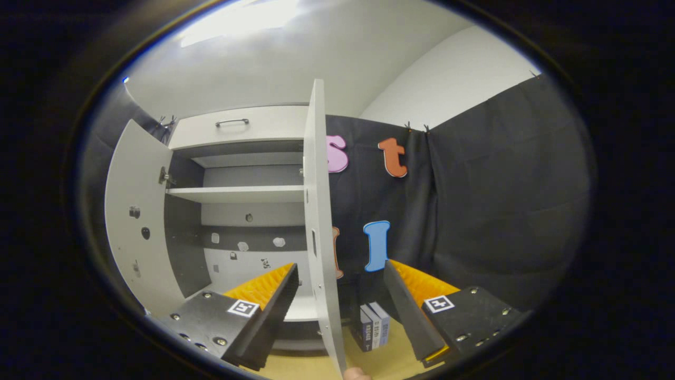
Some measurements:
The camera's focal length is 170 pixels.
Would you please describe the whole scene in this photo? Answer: A wide, round-edged view shows a white and grey cabinet with its doors standing open, revealing its shelves. Beside it, colourful letter-like shapes are attached to a black cloth backdrop, with a few small boxes below. The two jaws of a gripper with orange parts and black-and-white markers reach in from the bottom.
From where the camera sits, does point (405,248) lie nearer than point (372,81)? Format: JSON Answer: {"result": true}
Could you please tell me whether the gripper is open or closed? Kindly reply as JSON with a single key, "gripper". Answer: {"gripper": "open"}
Give the 3D distance separating point (372,81) and the handle seen at (232,122). [meters] Format: JSON Answer: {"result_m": 1.756}
Camera distance of point (354,243) (meters)? Format: JSON Answer: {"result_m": 0.739}
I'd like the distance from the camera to the handle seen at (232,122). [meters] Format: JSON Answer: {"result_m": 0.429}
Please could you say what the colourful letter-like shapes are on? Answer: On the black cloth backdrop.
